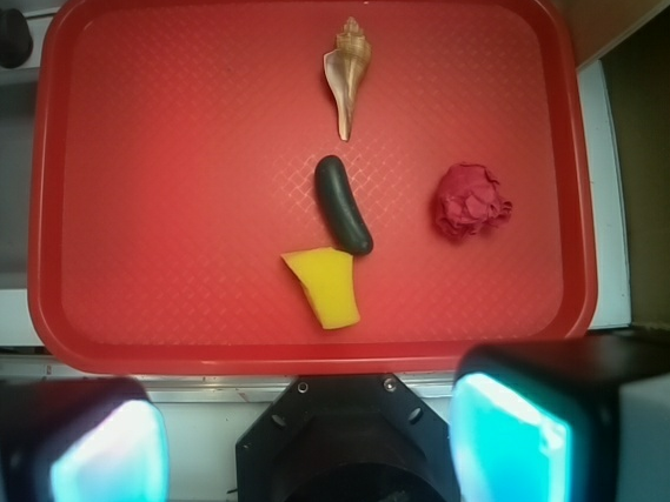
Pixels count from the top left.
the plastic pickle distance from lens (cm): 26.0
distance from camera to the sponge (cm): 25.0
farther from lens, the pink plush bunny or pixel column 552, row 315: Not visible.
